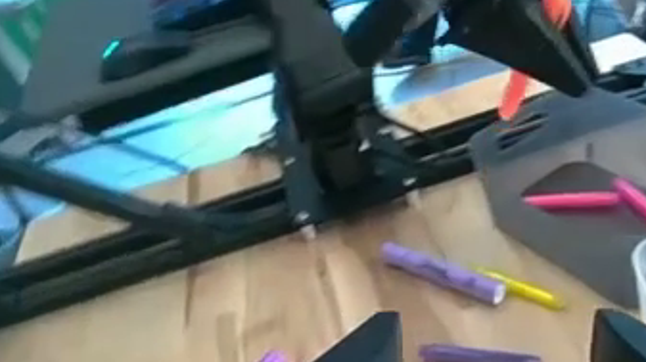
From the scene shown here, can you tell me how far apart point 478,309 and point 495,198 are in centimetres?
10.8

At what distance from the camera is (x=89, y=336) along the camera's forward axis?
0.583m

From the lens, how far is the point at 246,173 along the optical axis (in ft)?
2.372

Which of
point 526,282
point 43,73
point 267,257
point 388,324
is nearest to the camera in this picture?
point 388,324

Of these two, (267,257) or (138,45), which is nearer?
(267,257)

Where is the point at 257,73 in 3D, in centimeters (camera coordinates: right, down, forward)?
(-8.3, -14.5, 89.8)

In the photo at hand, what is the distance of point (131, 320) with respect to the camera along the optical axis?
1.915 ft

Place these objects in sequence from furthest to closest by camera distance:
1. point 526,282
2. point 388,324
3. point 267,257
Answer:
point 267,257
point 526,282
point 388,324

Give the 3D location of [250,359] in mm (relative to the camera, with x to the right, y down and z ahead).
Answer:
(-55, 141, 500)

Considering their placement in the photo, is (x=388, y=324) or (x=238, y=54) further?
(x=238, y=54)

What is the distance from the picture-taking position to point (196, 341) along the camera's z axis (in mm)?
536

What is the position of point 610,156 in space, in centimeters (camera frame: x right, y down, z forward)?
(27.5, -2.5, 56.1)

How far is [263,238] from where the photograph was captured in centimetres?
62.2

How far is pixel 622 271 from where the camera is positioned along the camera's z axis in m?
0.434

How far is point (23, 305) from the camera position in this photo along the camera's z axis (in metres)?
0.622

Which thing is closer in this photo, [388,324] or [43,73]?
[388,324]

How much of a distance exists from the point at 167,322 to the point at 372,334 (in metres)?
0.504

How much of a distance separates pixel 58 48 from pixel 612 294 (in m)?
0.916

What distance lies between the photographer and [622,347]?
0.082 meters

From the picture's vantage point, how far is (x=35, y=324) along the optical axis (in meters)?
0.619

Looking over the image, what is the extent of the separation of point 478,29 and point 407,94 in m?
0.487

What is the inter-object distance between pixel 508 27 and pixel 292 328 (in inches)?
12.34

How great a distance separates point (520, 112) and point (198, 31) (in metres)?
0.553
